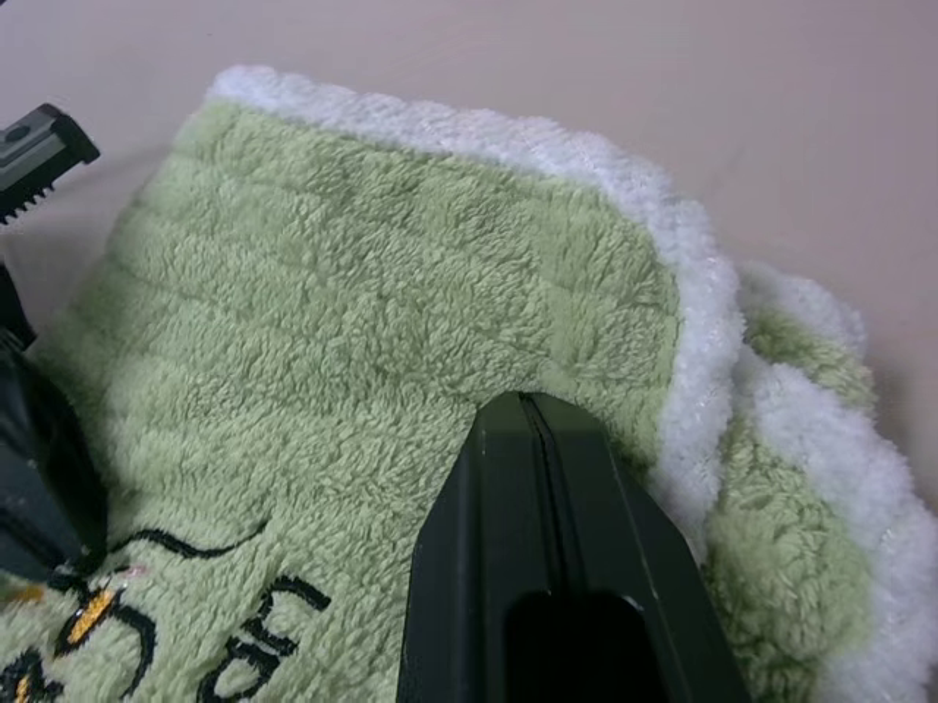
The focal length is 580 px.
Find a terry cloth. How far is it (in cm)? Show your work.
Pixel: (340, 267)
Endpoints: (59, 384), (869, 384)
Apparent span = 869 − 59 = 810 px
Real span ≈ 14.3 cm
Depth = focal length × real span ÷ apparent span = 580 × 14.3 ÷ 810 = 10.2 cm
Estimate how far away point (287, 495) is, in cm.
9.4
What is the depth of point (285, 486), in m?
0.095
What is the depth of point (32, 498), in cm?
10.1
